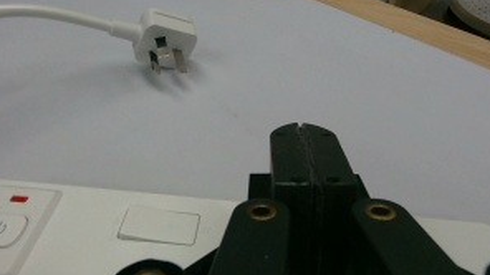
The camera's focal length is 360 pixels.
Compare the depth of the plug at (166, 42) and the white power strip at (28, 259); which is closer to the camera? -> The nearer one is the white power strip.
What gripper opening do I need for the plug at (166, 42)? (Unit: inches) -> 1.4 in, roughly.
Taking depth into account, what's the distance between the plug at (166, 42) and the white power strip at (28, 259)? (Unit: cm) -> I get 15.0 cm.
